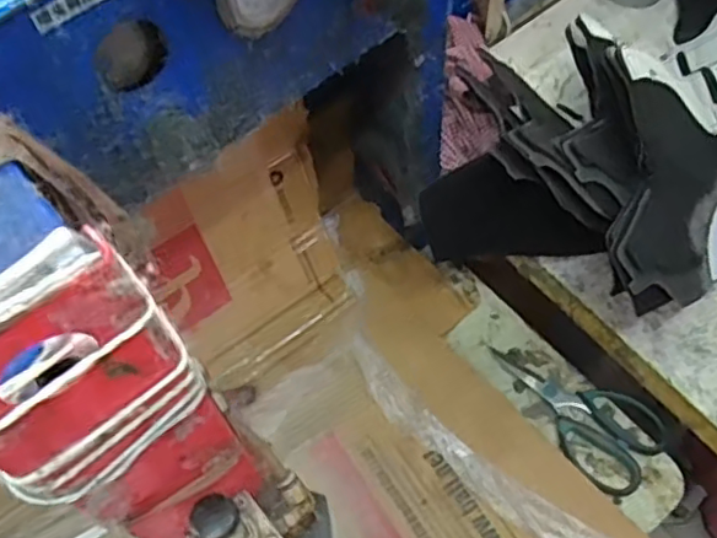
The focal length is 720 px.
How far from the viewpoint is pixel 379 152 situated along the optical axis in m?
0.739

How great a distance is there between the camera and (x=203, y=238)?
641mm

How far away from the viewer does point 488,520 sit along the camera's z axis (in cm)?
62.1

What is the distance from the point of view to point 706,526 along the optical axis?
117.5cm

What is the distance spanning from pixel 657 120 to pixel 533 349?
0.249 meters

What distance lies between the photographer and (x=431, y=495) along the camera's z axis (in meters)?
0.636

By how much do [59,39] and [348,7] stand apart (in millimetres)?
181

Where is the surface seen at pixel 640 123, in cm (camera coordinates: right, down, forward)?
(23.2, -11.7, 58.9)

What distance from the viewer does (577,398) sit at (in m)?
0.675

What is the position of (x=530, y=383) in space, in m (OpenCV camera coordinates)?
(0.171, 0.115, 0.690)

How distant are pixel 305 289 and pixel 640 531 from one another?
1.279 ft

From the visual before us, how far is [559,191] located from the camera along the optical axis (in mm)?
537

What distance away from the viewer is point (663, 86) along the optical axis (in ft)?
2.015

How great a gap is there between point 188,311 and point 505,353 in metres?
0.310

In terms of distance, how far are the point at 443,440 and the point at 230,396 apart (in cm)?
20.8

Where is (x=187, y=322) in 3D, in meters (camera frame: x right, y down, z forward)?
(-0.155, 0.052, 0.664)

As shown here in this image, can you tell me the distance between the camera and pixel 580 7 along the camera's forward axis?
856 millimetres
